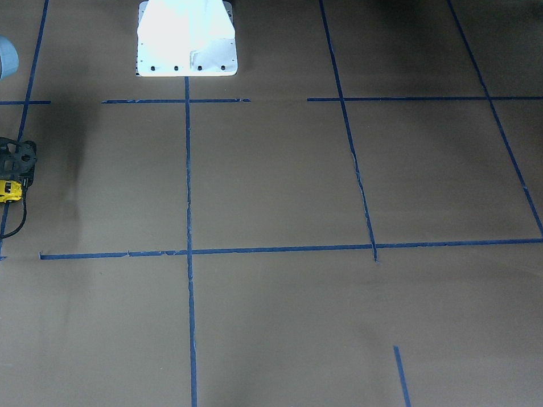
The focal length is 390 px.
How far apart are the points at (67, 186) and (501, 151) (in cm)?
104.5
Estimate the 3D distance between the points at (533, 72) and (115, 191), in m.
1.166
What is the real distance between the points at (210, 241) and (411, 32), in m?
0.859
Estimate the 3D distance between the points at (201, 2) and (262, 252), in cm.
60.3
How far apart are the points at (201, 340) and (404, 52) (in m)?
0.942
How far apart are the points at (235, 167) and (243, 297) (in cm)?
30.4
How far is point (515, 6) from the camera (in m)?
1.196
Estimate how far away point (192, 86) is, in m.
1.010
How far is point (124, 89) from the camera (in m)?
1.005
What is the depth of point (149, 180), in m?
0.897
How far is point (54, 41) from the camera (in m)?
1.058
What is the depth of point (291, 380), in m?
0.740
